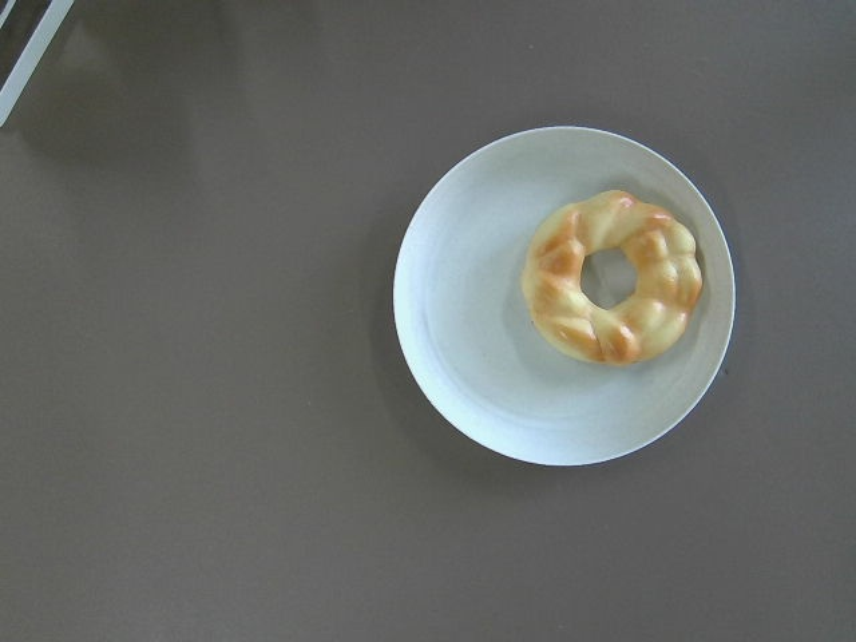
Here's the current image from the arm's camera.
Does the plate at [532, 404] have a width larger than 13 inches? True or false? False.
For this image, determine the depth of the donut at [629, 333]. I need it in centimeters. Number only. 36.5
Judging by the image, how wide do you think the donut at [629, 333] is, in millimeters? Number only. 103
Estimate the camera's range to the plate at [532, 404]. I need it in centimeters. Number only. 38.5
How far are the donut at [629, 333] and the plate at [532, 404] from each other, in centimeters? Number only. 7.2
